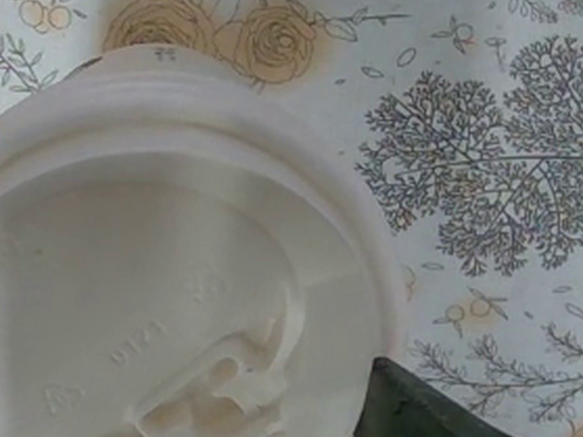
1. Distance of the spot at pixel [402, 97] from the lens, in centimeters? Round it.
33 cm
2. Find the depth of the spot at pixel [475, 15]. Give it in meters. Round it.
0.32 m
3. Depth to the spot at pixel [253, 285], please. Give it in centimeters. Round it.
14 cm
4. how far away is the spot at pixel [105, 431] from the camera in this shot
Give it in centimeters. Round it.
14 cm
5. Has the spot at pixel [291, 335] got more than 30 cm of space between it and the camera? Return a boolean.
false
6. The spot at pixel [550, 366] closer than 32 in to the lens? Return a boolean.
true
